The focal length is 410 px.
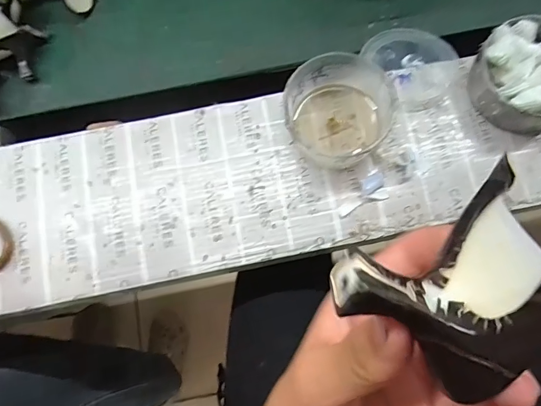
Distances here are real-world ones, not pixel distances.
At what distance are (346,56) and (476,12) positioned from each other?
0.864 ft

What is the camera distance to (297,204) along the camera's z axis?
468 millimetres

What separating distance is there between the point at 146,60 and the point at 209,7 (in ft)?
0.360

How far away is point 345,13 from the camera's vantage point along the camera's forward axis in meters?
0.540

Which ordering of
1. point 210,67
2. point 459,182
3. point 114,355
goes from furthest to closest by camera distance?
point 114,355 > point 210,67 > point 459,182

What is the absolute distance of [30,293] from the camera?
47.7cm

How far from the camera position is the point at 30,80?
56.2cm

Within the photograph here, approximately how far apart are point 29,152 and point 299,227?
0.339 meters

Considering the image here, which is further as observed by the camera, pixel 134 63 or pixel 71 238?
pixel 134 63

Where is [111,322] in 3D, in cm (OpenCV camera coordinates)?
(-49.4, 37.4, 132.7)

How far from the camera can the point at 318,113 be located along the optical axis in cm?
49.1

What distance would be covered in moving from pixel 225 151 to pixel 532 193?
35.8 cm

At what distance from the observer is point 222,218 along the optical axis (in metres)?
0.473

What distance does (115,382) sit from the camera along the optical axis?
3.697ft

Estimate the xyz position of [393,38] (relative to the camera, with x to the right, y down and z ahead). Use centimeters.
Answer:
(16.0, -21.3, 52.2)

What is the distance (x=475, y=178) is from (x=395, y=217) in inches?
4.02

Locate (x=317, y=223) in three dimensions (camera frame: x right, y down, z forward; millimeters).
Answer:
(54, 24, 461)

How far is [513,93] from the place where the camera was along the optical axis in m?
0.419

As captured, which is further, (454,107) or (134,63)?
(134,63)

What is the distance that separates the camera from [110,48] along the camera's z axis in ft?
1.834

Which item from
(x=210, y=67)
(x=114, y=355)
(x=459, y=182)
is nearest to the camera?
(x=459, y=182)

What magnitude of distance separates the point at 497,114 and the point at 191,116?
0.357 metres

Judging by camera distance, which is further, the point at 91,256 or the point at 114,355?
the point at 114,355
